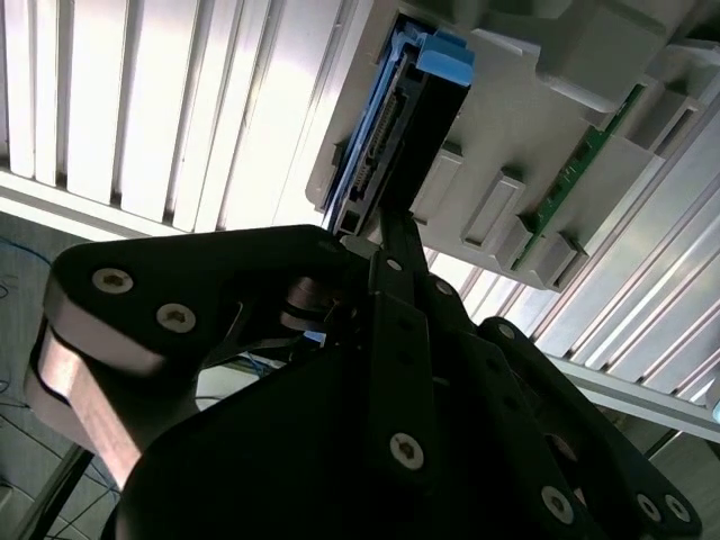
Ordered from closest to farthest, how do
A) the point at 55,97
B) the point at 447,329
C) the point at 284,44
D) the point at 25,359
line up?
the point at 447,329 < the point at 284,44 < the point at 55,97 < the point at 25,359

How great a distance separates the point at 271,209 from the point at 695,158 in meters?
0.30

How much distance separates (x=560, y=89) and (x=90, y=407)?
157 millimetres

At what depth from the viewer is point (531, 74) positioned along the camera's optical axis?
0.878 ft

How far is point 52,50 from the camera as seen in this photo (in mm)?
278

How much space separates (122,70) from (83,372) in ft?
0.91

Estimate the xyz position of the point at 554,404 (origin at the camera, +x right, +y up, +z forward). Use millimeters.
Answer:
(47, -33, 106)

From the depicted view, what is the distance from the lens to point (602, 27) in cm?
13.4

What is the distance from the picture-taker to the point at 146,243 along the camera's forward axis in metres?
0.09

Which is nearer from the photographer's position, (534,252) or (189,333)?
(189,333)

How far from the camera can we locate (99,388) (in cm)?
7.0

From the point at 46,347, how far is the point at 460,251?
28.9 centimetres

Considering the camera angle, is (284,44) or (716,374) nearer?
(284,44)

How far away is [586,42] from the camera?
13.6cm

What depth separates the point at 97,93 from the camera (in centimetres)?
29.1

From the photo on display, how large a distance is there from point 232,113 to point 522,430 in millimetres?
277

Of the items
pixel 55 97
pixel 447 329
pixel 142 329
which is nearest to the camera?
pixel 142 329

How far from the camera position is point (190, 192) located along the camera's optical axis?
0.33m

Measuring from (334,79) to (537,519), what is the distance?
0.889 ft

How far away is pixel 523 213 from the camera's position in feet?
1.03

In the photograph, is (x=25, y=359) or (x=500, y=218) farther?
(x=25, y=359)

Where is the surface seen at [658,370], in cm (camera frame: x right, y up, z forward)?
(27.3, -9.4, 40.1)

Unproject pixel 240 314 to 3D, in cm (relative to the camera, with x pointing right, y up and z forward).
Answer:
(-2.7, -1.1, 10.0)
